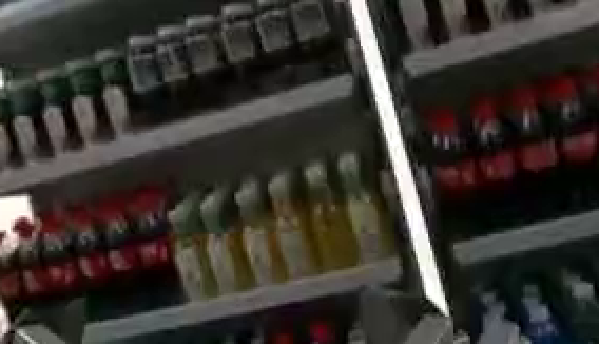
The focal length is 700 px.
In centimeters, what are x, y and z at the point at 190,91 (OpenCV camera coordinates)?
(-23.2, -16.8, 145.3)

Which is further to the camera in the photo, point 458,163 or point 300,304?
point 300,304

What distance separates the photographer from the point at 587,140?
4.287ft

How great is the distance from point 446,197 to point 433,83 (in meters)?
0.337

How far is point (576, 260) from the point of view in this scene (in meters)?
1.487

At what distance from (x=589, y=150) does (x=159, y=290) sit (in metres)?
0.872

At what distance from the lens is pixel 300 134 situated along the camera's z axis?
1709mm

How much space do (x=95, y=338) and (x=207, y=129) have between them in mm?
511

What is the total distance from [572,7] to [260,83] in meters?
0.590

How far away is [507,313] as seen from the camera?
1404mm

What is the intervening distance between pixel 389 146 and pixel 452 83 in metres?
0.451

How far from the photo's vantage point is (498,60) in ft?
5.157

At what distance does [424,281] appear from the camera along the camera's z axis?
122.8cm

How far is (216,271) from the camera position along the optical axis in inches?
55.64

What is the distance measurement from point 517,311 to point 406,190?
372mm

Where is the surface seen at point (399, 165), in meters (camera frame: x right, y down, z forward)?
(0.164, -0.011, 1.217)

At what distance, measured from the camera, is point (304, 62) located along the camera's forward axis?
1.436 m

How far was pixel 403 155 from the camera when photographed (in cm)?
121.1

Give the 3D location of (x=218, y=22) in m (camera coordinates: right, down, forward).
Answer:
(-0.172, -0.310, 1.435)
